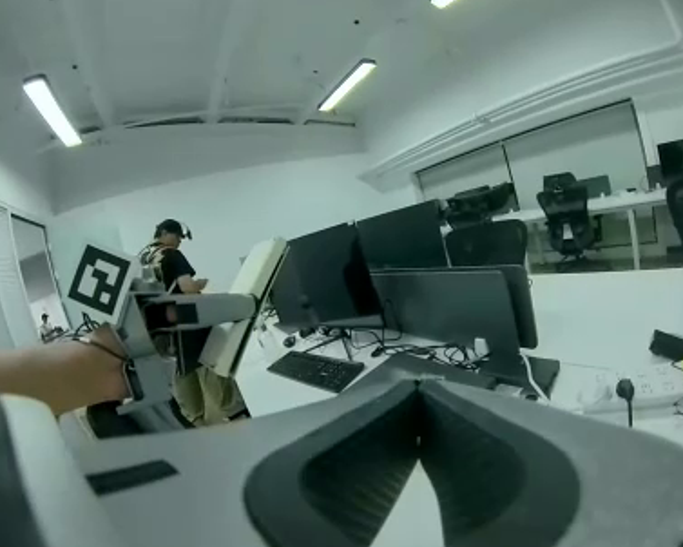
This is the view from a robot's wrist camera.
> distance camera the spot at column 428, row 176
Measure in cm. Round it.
approximately 462 cm
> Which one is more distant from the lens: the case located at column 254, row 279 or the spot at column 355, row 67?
the spot at column 355, row 67
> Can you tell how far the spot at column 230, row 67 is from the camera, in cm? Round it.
approximately 306 cm
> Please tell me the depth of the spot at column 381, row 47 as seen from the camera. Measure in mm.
approximately 2960 mm
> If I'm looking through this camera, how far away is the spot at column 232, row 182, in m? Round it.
approximately 4.17 m
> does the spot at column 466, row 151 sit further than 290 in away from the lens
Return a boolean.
false
